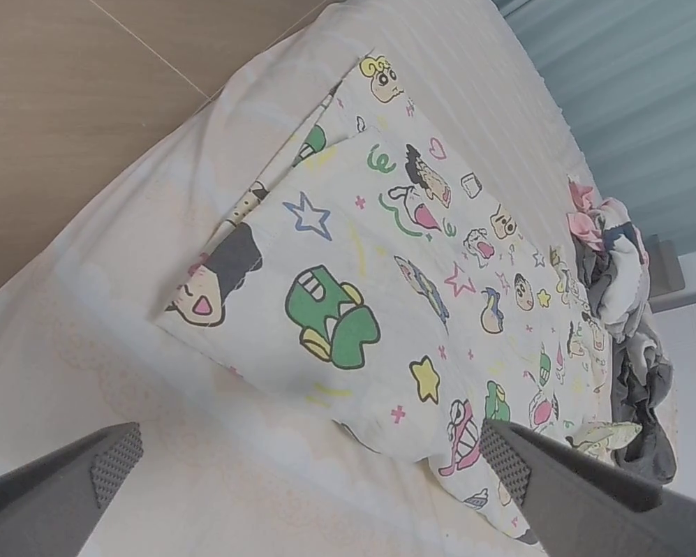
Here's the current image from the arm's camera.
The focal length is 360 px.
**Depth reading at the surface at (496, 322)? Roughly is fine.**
29 centimetres.

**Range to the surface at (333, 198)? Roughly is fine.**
19 centimetres.

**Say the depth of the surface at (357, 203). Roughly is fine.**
20 centimetres.

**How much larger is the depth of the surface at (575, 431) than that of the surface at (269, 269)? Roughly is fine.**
26 centimetres.

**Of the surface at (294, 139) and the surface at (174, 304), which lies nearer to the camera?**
The surface at (174, 304).

